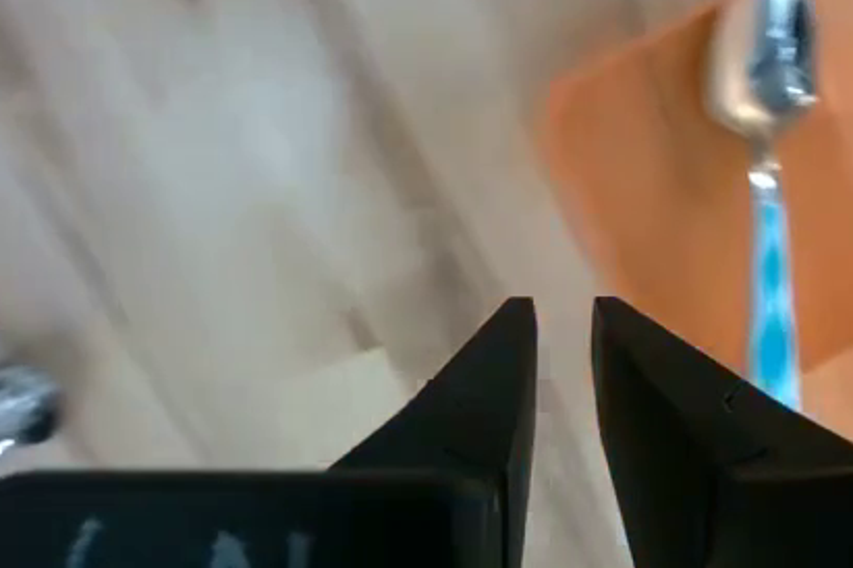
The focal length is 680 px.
What is the depth value of the light-blue handle at [764, 204]? Tell me briefly.
=> Depth: 246 mm.
Check whether the end effector's approach axis comes within 39 mm of the light-blue handle at [764, 204]. Answer yes or no.
=> no
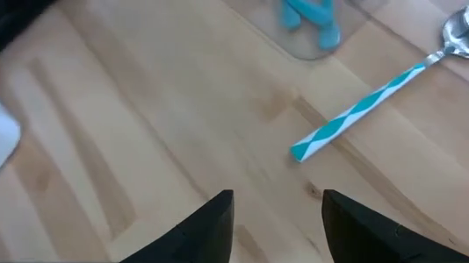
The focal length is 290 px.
What is the depth value of the spoon at [391, 88]? Tell me briefly.
=> Depth: 216 mm.
